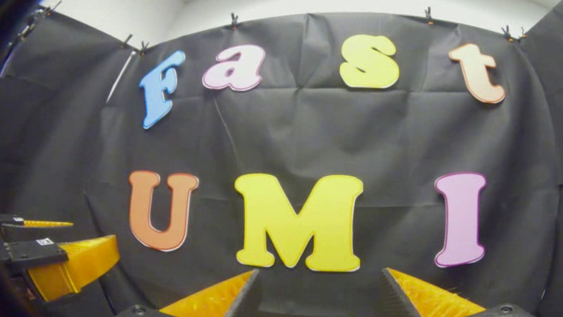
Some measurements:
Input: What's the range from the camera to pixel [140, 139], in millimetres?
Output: 848mm.
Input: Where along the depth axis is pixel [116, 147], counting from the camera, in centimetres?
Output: 87.3cm.
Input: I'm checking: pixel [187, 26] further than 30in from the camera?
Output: Yes.
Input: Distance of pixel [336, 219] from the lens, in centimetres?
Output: 60.2cm.
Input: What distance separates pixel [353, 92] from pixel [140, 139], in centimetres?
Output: 80.5cm.
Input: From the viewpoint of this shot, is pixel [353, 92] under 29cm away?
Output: No.
